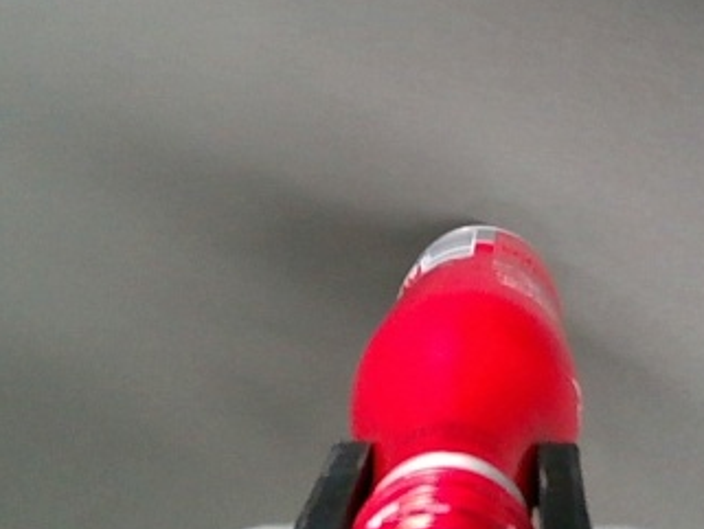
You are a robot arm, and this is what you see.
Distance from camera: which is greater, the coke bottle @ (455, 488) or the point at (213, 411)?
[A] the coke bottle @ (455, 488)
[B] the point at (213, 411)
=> B
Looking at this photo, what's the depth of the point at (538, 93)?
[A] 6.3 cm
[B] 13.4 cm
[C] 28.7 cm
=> C
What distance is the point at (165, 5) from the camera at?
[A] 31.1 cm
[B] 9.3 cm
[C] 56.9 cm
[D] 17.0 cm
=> A
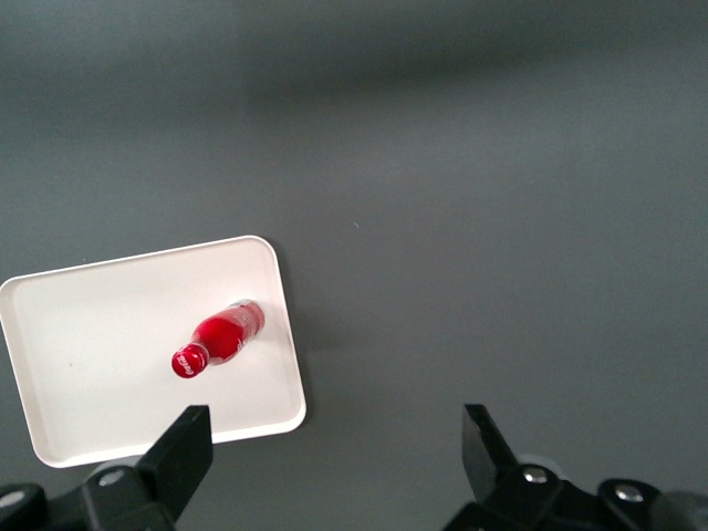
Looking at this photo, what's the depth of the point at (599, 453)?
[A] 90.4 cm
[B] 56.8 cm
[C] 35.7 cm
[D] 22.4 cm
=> B
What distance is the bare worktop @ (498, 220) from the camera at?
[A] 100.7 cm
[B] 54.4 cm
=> B
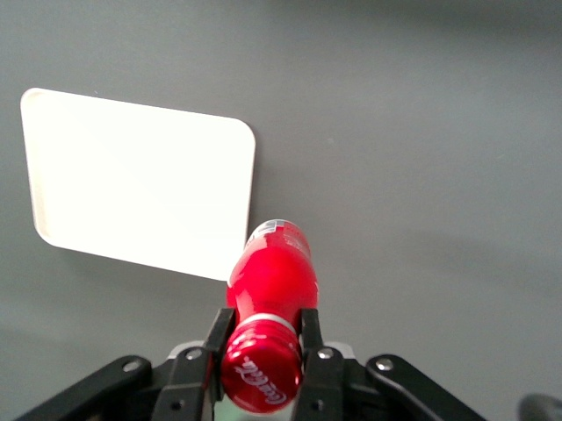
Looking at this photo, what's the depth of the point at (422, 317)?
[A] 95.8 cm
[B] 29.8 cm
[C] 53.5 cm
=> C
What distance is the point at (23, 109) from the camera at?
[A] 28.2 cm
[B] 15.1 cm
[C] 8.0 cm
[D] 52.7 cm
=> D
